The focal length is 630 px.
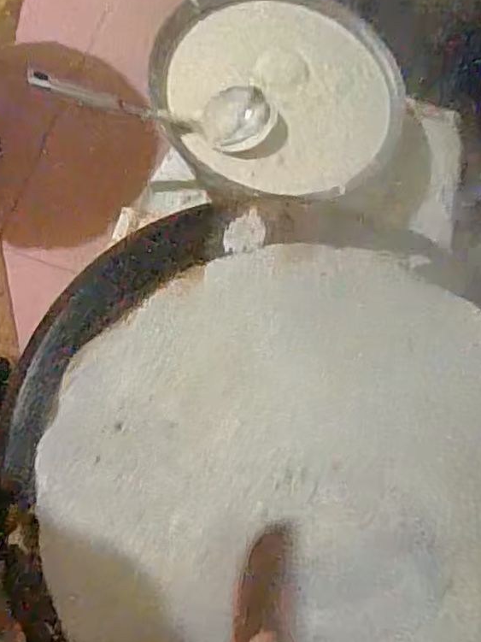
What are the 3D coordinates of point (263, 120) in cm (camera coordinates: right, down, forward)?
(2.9, -27.9, 89.5)

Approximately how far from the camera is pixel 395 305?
617mm

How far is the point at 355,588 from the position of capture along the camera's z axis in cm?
53.2

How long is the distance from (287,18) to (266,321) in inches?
22.46

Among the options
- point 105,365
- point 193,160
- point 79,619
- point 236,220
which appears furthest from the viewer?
point 193,160

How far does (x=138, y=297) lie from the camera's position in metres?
0.57

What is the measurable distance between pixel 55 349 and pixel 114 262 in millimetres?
99

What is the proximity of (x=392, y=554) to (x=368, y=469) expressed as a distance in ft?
0.24

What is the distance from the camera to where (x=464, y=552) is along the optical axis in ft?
1.88

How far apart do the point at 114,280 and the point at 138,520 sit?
21.5 cm

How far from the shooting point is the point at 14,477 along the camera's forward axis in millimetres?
506

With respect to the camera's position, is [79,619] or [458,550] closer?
[79,619]

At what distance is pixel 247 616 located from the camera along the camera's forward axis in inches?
19.48

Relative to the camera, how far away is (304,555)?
52.4 cm

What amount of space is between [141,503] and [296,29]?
74.9cm

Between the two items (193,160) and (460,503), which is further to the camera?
(193,160)

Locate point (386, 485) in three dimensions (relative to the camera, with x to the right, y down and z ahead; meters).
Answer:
(0.122, 0.142, 0.561)

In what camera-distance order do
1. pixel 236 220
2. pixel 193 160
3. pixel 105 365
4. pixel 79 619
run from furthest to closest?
pixel 193 160
pixel 236 220
pixel 105 365
pixel 79 619

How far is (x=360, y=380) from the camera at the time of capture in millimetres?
588

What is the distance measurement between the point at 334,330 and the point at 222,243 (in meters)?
0.13

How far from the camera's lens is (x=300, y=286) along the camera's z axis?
60.8 cm

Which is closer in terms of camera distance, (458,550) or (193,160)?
(458,550)

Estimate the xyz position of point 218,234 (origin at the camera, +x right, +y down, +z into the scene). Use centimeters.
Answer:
(-2.3, -8.2, 60.3)
